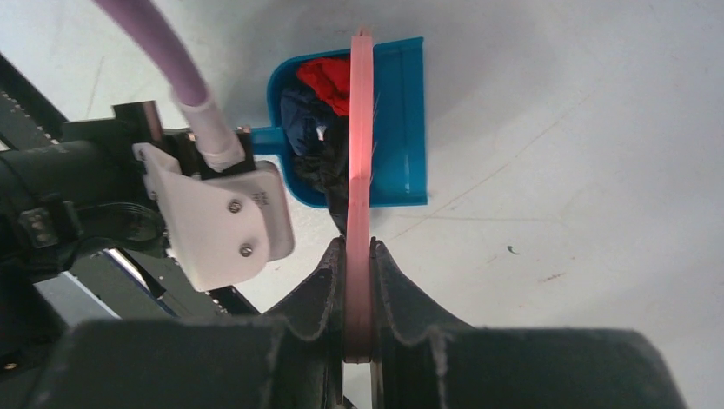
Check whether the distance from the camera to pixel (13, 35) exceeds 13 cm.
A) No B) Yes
B)
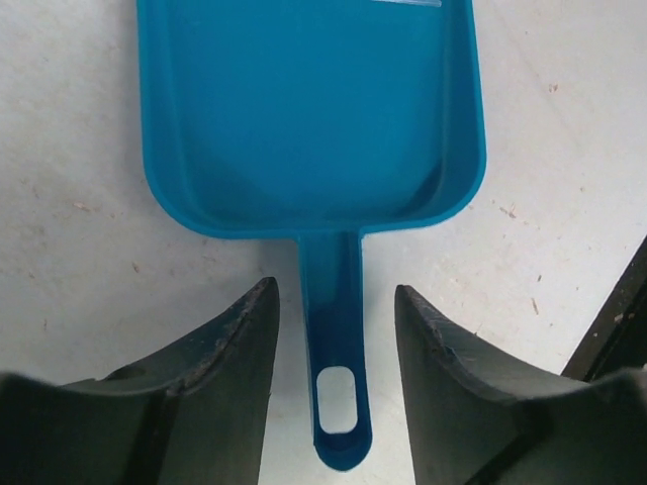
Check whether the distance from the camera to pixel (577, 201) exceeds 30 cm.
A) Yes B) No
B)
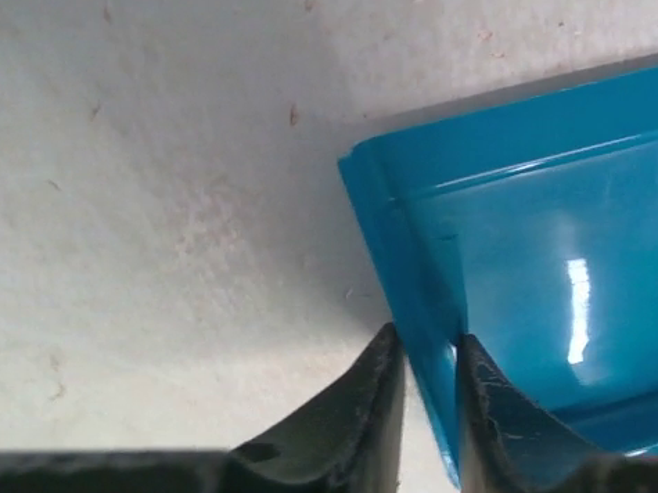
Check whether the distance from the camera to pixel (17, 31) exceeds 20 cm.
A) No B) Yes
A)
